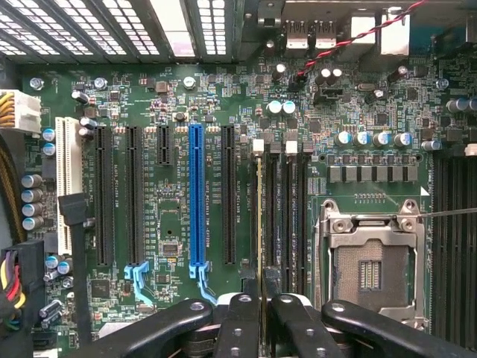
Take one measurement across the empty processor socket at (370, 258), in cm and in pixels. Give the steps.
Real span ≈ 7.0 cm
Endpoints: (322, 258), (423, 260)
Apparent span = √((423 - 322)² + (260 - 258)²) = 101 px
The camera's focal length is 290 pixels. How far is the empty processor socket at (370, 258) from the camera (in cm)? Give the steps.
Distance from the camera = focal length · real span / apparent span = 290 · 7.0 / 101 = 20.1 cm
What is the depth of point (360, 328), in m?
0.089
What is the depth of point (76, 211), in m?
0.174
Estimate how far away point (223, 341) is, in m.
0.078
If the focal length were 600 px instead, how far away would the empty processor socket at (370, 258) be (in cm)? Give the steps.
Distance from the camera = focal length · real span / apparent span = 600 · 7.0 / 101 = 41.6 cm
